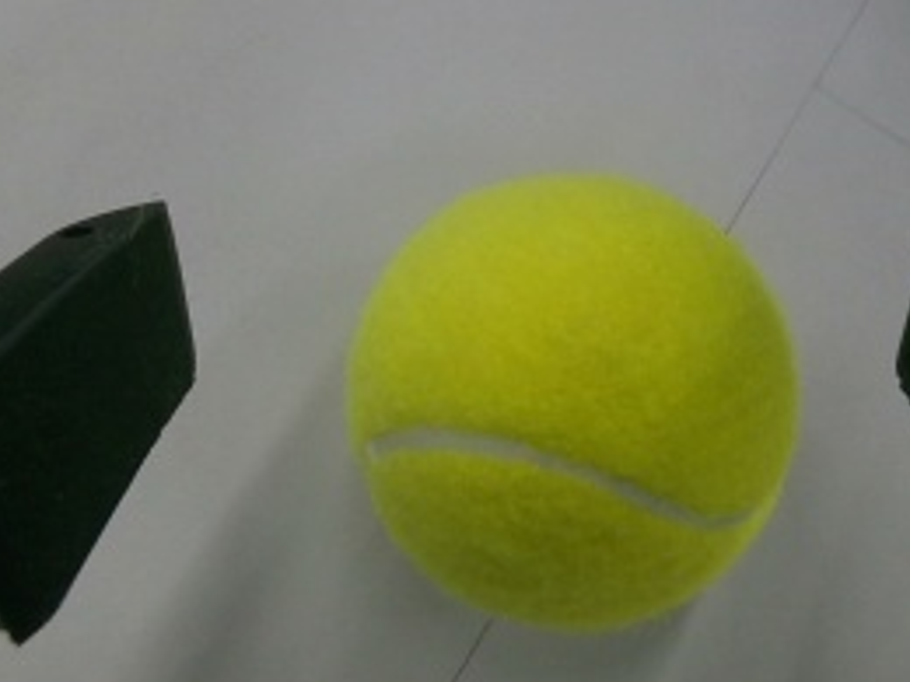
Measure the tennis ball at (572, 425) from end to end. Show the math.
True size ~ 5.9 cm
Opposite edges: (572, 176), (572, 627)
Size in the image = 627 - 176 = 451 px
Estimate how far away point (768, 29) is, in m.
0.190
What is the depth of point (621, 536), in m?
0.088
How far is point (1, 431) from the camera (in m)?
0.061
